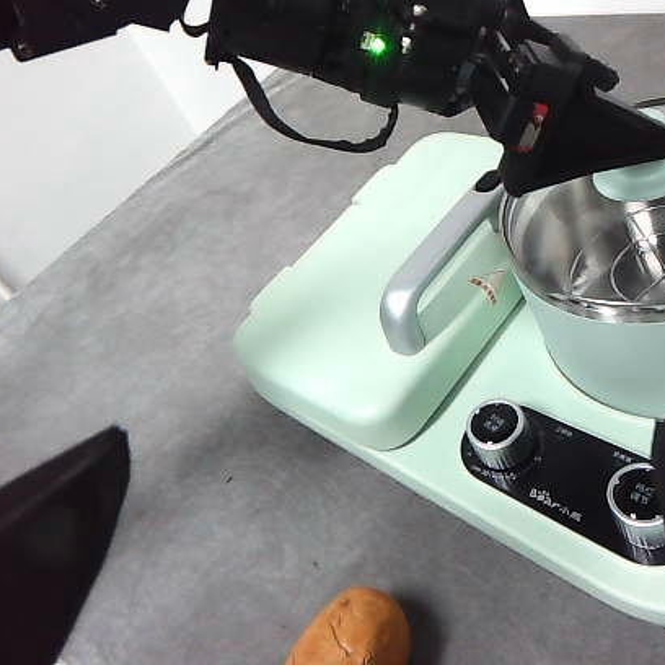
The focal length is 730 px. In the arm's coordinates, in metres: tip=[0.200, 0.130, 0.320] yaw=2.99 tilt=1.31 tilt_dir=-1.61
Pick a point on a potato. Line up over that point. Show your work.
Potato: pixel (364, 628)
Spot straight below the gripper: below the picture
Gap right in the picture ≈ -0.122 m
Gap up in the picture ≈ 0.110 m
Picture right, in the arm's axes = (cos(yaw), sin(yaw)) = (cos(2.99), sin(2.99)) = (-0.989, 0.151)
Picture up, in the arm's axes = (-sin(yaw), cos(yaw)) = (-0.151, -0.989)
Move = gap right * picture right + gap up * picture up = -0.122 * (-0.989, 0.151) + 0.110 * (-0.151, -0.989) = (0.104, -0.127) m
Goal = tip + move = (0.200, 0.130) + (0.104, -0.127) = (0.304, 0.003) m
Length of the move = sqrt(0.104^2 + (-0.127)^2) = 0.164 m
Lined up already (within 0.02 m)? 0.164 >= 0.02, so no
